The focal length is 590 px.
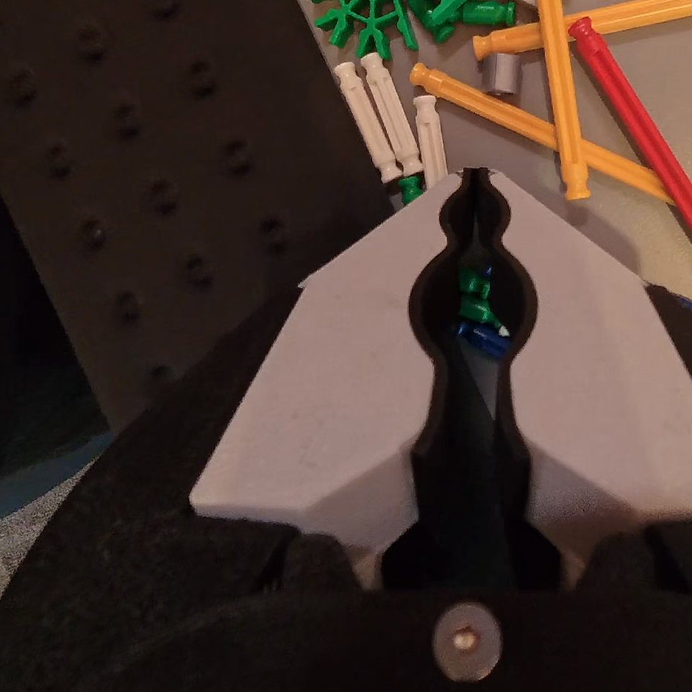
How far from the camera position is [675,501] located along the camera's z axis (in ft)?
0.20

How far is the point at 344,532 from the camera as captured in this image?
73mm

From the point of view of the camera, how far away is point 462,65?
0.14 metres

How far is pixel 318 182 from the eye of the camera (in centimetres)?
14.8

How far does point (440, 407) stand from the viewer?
0.252 feet

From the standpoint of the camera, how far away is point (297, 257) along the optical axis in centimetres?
15.2

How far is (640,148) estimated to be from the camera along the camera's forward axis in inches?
5.07

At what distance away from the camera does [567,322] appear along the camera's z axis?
0.08 meters

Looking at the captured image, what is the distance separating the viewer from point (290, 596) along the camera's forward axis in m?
0.06
